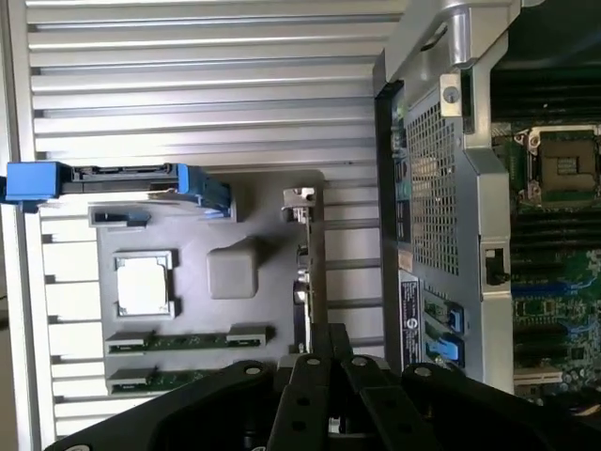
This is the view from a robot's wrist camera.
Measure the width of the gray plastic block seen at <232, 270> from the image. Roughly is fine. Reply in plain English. Approximately 29 millimeters.
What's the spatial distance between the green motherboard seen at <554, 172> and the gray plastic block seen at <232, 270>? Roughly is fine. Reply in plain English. Straight line: 320 millimeters.
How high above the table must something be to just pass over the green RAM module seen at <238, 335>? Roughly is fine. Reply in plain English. It reaches 32 millimeters.
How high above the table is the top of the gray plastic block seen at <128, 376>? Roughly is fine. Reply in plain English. It reaches 32 millimeters.
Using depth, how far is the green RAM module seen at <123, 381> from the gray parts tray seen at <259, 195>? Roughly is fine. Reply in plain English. Just about 210 millimeters.
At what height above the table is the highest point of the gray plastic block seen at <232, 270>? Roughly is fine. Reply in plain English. It reaches 148 millimeters.
